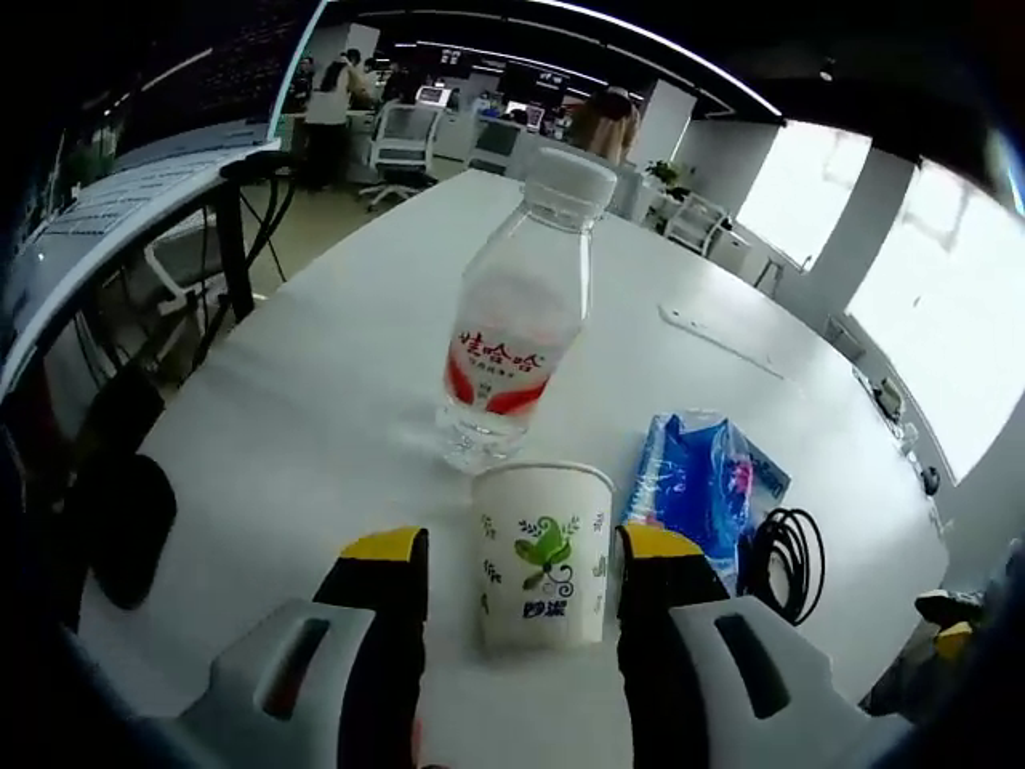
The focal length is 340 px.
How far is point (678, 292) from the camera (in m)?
0.566
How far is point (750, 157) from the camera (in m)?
3.145
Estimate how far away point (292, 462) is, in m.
0.165
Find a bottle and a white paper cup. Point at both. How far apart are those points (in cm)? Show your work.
Bottle: pixel (524, 297), depth ≈ 12.1 cm
White paper cup: pixel (542, 513), depth ≈ 13.5 cm
Gap in the image plane ≈ 8.6 cm
Depth gap = 13.5 - 12.1 = 1.4 cm
Straight-line distance = √(gap in the image plane² + depth gap²) = √(8.6² + 1.4²) = 8.7 cm
